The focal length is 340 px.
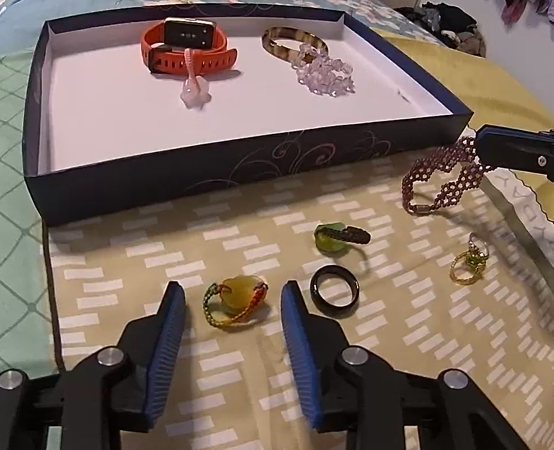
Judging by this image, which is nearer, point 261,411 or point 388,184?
point 261,411

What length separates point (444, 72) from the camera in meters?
0.360

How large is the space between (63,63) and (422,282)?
28.3 cm

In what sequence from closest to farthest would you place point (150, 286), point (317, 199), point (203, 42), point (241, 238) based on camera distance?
point (150, 286) → point (241, 238) → point (317, 199) → point (203, 42)

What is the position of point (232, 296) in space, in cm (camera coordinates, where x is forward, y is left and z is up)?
(12.5, 1.6, -2.7)

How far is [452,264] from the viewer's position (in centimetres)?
17.1

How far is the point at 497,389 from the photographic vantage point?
0.133 metres

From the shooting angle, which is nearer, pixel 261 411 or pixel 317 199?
pixel 261 411

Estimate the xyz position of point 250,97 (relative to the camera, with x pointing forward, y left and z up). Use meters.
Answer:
(0.220, 0.017, 0.086)

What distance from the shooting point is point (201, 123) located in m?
0.192

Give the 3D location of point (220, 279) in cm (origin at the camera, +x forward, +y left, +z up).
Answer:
(13.8, 2.3, -2.2)

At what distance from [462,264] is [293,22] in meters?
0.269

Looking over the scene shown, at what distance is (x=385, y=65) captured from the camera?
0.977 ft

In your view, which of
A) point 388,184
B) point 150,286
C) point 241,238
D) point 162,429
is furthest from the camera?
point 388,184

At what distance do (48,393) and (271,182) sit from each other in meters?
0.142

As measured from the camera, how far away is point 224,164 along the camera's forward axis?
0.152m

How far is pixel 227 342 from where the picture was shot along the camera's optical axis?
4.82 inches

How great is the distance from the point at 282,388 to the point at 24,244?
0.402 feet

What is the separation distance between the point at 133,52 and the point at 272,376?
0.246 m

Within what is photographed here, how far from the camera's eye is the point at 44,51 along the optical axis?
18.1 cm

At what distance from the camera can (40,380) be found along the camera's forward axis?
0.065 m

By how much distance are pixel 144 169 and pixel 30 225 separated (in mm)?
61

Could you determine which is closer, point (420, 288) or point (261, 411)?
point (261, 411)
